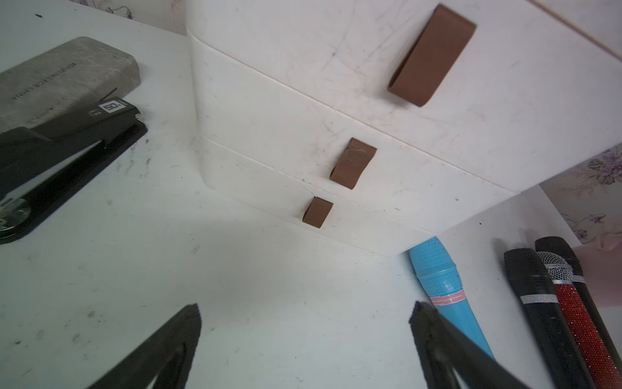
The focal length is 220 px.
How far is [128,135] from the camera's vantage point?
0.784 ft

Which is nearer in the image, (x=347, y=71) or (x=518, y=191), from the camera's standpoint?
(x=347, y=71)

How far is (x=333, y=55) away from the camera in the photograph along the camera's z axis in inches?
4.54

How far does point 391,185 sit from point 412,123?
0.054 metres

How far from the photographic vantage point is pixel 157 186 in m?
0.231

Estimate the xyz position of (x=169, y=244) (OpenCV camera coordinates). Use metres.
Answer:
(-0.131, 0.047, 0.208)

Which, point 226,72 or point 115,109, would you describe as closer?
point 226,72

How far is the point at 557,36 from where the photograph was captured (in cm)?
9.6

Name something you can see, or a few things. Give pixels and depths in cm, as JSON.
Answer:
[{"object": "blue microphone", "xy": [437, 272], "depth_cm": 24.7}]

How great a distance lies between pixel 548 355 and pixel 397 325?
217 mm

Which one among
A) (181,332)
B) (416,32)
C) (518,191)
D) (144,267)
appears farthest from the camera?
(144,267)

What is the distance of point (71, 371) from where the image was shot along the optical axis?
0.494 feet

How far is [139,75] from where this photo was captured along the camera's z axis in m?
0.279

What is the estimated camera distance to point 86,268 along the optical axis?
0.590ft

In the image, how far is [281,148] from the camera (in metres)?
0.171

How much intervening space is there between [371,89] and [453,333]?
0.112m

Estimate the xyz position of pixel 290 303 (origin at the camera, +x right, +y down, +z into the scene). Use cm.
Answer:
(-1.7, 10.3, 21.6)

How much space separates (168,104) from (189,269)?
8.21 inches
